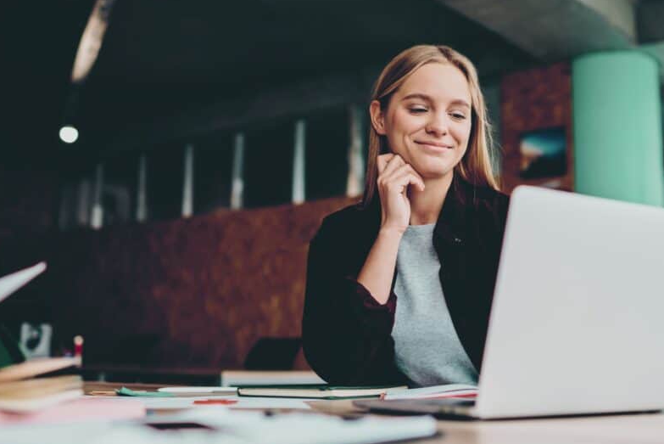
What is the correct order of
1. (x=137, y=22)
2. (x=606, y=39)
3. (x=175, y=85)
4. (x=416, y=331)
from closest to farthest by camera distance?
1. (x=416, y=331)
2. (x=606, y=39)
3. (x=137, y=22)
4. (x=175, y=85)

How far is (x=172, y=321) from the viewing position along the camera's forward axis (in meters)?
8.35

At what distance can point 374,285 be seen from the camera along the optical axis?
1.50 meters

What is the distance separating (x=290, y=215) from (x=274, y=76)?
1560 millimetres

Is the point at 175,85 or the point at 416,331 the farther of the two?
the point at 175,85

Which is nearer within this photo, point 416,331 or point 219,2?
point 416,331

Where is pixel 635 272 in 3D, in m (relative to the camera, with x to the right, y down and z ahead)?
(0.40, 0.07, 0.96)

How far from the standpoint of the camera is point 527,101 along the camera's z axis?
6.44m

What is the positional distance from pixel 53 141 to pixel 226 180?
221 cm

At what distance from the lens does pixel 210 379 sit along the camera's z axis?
4.13 meters

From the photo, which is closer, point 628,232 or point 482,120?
point 628,232

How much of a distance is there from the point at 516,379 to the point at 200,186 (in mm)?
8638

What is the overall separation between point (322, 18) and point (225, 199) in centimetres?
320

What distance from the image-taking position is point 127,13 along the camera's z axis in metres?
6.59

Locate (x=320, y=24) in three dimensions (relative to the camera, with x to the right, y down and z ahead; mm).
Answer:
(-104, -1770, 6737)

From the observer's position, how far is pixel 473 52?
6.88 metres

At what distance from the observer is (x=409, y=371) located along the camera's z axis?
1616mm

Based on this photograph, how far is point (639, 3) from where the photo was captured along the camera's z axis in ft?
19.4

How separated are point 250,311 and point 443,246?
6.14 metres

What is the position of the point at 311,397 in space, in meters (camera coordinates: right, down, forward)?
(-0.03, 0.28, 1.18)

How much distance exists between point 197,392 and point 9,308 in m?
8.11

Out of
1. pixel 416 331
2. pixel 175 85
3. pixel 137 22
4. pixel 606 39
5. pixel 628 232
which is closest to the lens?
pixel 628 232

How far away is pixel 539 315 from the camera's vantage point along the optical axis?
86 cm
